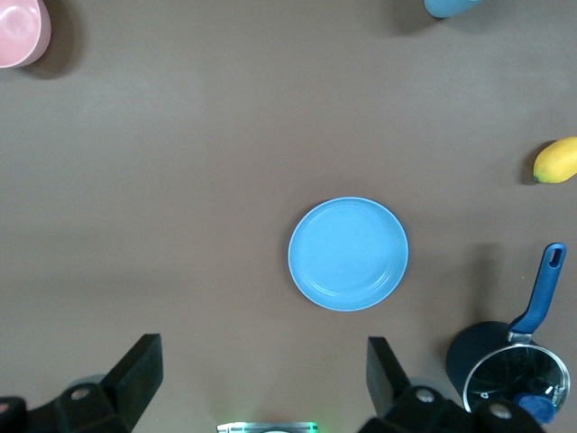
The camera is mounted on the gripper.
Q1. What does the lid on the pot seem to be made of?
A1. It looks like clear glass with a metal rim.

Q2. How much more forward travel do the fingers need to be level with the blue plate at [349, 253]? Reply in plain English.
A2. 42.6 cm from the fingertips.

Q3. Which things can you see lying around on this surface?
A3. A plate, a lidded pot, a lemon, a pink bowl and part of a light blue object.

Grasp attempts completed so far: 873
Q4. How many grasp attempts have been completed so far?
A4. So far, 873 grasp attempts have been completed.

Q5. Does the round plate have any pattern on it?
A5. No, it looks plain blue with just a slightly raised rim.

